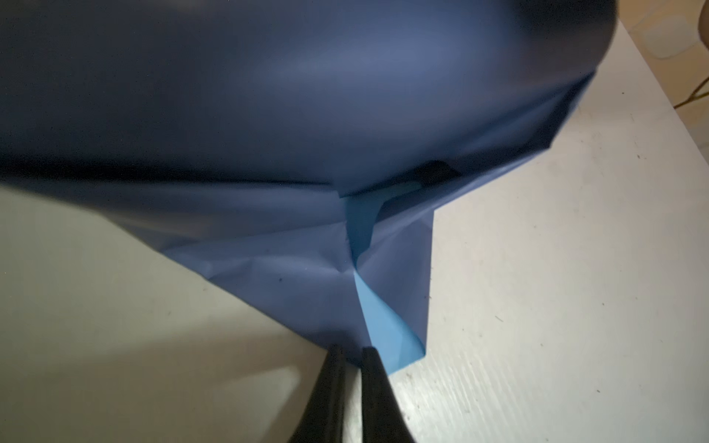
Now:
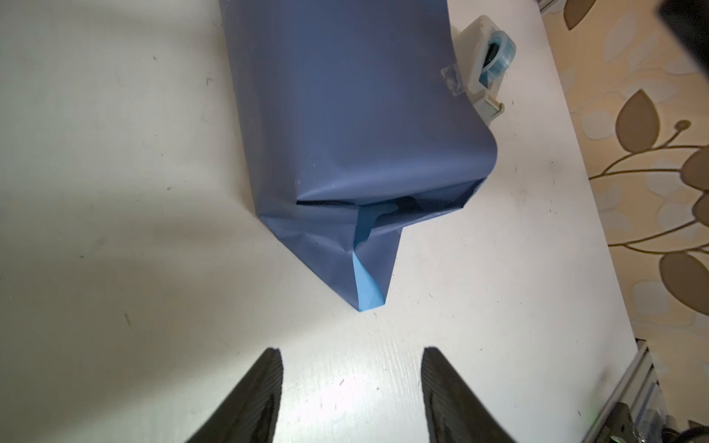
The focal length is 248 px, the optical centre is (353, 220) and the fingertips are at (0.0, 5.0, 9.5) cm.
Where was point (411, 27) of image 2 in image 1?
out of view
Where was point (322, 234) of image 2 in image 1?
[290, 253]
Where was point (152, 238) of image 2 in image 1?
out of view
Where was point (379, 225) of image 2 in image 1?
[389, 214]
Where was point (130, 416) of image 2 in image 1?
out of view
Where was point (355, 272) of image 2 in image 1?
[363, 308]
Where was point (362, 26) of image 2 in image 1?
out of view
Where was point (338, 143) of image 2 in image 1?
out of view
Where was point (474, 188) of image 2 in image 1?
[567, 108]
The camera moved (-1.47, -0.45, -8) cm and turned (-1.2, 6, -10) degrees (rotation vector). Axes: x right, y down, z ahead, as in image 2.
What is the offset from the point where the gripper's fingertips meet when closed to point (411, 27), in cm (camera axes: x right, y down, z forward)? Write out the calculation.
Same point in image 1: out of view, so can't triangulate
Estimated depth ≈ 15.4 cm
Right of the camera ≈ 3.6 cm
Down from the camera ≈ -11.2 cm
From the fingertips = (right, down, depth) - fingertips = (3.6, -11.2, 15.4) - (0.0, 5.0, 9.5) = (3.6, -16.2, 5.9) cm
Would the fingertips close on that exact spot? no
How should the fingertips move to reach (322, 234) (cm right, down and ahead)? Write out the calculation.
Same point in image 1: (290, 253)
Lens distortion: small
With the camera's turn undone = (290, 253) rotated by (1.2, -6, 10) degrees = (257, 235)
Disparity in x = 257 - 322 = -65 px
Pixels from centre = 257 - 353 = -96 px
Depth = (focal length × move right - pixels from centre × move ahead) / disparity = (248 × (-1.47) - (-96) × (-8)) / (-65) = (-364.56 - 768) / (-65) = -1132.56 / (-65) = 17.4 cm
Right of the camera = (x - centre x) × depth / focal length = (322 - 353) × 17.4 / 248 = -2.2 cm
Down from the camera = (y - centre y) × depth / focal length = (234 - 220) × 17.4 / 248 = 1.0 cm
From the fingertips = (right, down, depth) - fingertips = (-2.2, 1.0, 17.4) - (0.0, 5.0, 9.5) = (-2.2, -4.0, 7.9) cm
Would the fingertips close on that exact spot? no
